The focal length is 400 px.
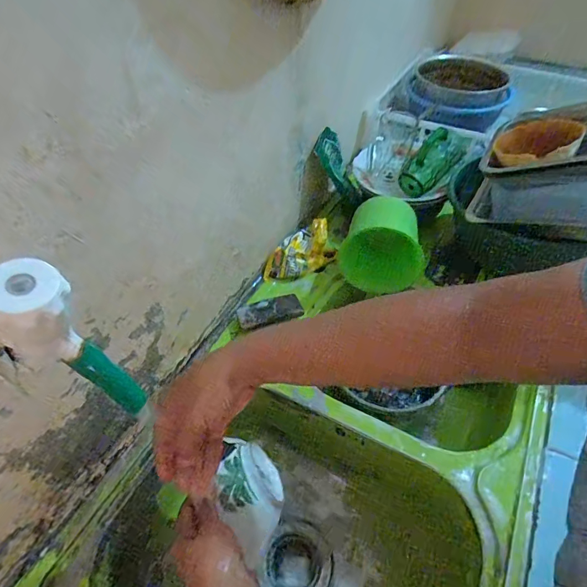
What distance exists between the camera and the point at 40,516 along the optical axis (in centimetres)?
45.1

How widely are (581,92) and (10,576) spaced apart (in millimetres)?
1552

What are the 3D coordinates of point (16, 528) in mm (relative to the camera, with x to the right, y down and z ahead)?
(-290, 246, 425)

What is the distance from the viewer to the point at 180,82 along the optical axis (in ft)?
1.35

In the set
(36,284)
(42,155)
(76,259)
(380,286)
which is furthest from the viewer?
(380,286)

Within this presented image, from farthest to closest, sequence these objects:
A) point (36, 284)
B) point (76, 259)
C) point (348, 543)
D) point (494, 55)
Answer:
point (494, 55)
point (348, 543)
point (76, 259)
point (36, 284)

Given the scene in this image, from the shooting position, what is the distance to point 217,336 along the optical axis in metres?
0.65

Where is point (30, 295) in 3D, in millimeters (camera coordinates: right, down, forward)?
(-154, 1, 237)

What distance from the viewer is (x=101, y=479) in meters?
0.51

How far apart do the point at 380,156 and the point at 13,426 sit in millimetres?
752

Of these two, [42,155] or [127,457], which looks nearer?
[42,155]

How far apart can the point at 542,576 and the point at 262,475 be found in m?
0.32

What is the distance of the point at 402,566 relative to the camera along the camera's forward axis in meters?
0.58

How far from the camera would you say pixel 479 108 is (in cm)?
97.5

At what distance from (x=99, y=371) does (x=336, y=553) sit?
1.591 ft

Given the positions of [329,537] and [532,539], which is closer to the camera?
[532,539]

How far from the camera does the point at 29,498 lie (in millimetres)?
426

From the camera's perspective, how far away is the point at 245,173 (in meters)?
0.60

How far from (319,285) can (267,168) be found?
0.731 ft

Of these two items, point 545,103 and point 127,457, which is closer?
point 127,457

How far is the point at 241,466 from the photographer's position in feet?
1.52

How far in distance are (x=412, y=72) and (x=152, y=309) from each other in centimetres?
86.6

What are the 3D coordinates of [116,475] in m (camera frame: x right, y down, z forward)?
(-0.225, 0.232, 0.515)
